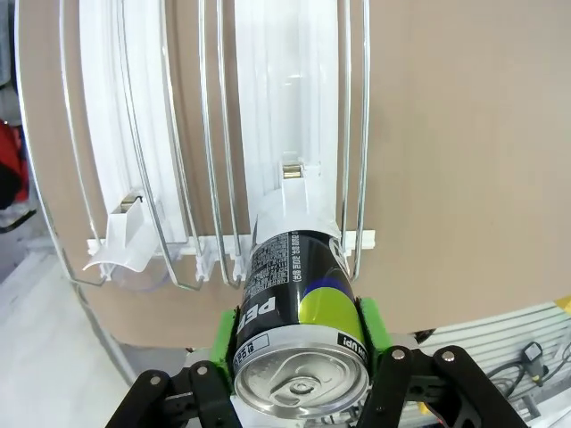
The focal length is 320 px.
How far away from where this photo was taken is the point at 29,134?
0.685ft

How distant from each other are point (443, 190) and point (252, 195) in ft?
0.50

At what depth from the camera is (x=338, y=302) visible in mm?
122

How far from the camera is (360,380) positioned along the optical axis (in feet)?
0.36

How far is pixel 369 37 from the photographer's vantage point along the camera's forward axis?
189 millimetres

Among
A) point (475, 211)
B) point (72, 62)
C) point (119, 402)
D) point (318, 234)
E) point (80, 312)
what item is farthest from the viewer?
point (119, 402)

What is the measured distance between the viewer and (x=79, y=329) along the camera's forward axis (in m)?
1.35

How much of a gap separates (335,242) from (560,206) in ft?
0.89

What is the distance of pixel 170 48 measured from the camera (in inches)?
7.46

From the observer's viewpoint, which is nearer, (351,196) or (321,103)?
(321,103)

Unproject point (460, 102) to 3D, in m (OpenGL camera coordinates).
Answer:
(0.130, 0.087, -0.207)

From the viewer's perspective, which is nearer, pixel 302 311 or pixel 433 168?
pixel 302 311

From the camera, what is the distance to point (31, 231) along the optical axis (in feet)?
4.18

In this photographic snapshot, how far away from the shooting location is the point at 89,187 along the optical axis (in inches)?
9.17

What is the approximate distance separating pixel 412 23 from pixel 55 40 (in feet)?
0.87

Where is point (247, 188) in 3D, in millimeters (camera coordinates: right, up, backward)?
(-28, 22, -233)

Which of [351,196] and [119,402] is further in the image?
[119,402]

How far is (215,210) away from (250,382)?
0.15 metres

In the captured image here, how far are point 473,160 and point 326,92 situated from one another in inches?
5.19

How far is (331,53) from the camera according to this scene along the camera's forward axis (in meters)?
0.19

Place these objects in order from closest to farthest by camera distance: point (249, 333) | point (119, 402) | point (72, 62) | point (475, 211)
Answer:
point (249, 333) < point (72, 62) < point (475, 211) < point (119, 402)

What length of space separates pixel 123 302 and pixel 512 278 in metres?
0.41

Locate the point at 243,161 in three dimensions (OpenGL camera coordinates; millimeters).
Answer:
(-31, 41, -228)
